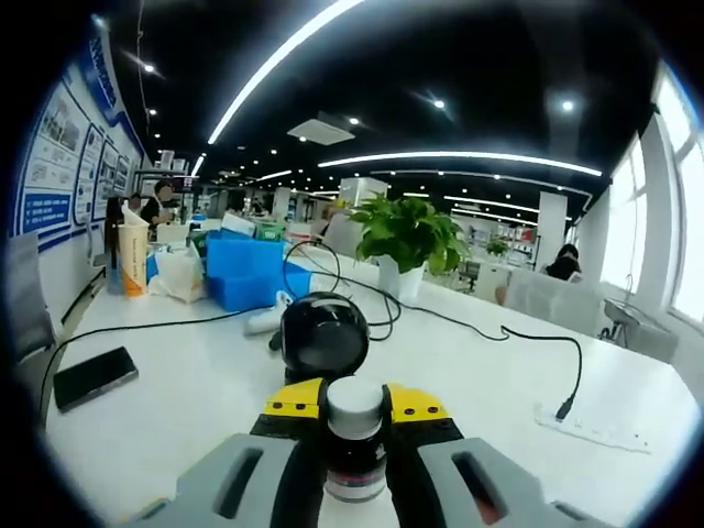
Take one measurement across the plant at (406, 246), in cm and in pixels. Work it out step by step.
Actual size ≈ 20.7 cm
Opposite edges: (404, 272), (412, 198)
Size in the image = √((412 − 404)² + (272 − 198)²) = 74 px
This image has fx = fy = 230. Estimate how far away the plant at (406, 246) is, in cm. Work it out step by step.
Depth = focal length × actual size / size in the image = 230 × 20.7 / 74 = 64.3 cm
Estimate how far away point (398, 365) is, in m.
0.353
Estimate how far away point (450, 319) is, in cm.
57.5
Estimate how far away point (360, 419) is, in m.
0.086
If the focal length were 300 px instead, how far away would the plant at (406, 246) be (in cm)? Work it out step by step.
Depth = focal length × actual size / size in the image = 300 × 20.7 / 74 = 83.9 cm
